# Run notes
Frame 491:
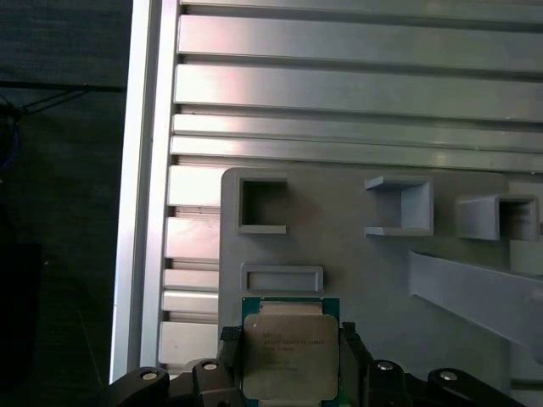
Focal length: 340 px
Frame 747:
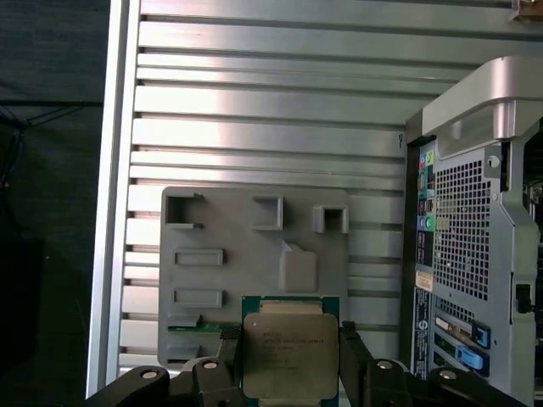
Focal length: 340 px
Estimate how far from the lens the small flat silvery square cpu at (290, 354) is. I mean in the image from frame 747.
5.9 in

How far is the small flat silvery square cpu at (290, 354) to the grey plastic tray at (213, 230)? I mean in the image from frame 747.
10.0 in

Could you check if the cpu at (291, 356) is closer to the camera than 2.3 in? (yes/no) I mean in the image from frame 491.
No

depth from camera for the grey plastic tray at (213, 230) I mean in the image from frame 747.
15.4 in

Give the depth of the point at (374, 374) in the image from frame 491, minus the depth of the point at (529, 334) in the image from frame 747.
-4.8 in

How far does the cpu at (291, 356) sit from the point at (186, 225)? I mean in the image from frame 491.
5.7 in

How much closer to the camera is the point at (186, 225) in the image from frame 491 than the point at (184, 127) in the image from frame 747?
5.7 in

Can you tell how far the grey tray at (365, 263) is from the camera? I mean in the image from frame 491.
9.8 in

